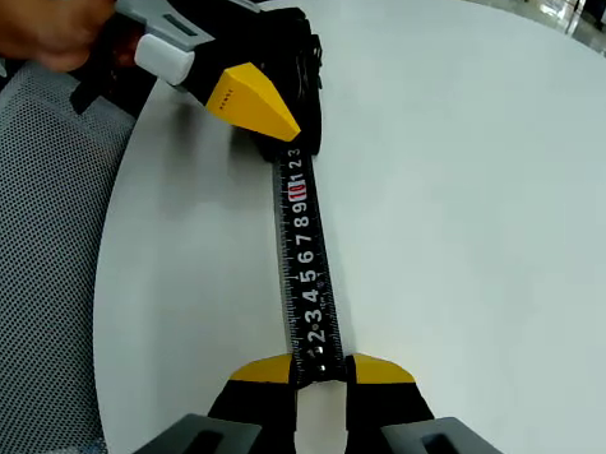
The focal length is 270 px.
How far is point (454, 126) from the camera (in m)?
0.184
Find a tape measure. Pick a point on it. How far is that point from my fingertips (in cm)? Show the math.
Where the fingertips would meet: at (331, 344), depth ≈ 12.5 cm
Tape measure: at (318, 358), depth ≈ 10.3 cm
Ahead = object depth - fingertip depth = 10.3 - 12.5 = -2.2 cm
Right of the fingertips ≈ -0.6 cm
Down from the fingertips ≈ -0.4 cm
Straight-line distance = sqrt(ahead^2 + right^2 + down^2) = sqrt((-2.2)^2 + (-0.6)^2 + (-0.4)^2) = 2.3 cm
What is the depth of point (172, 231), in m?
0.162
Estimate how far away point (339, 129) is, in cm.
18.7
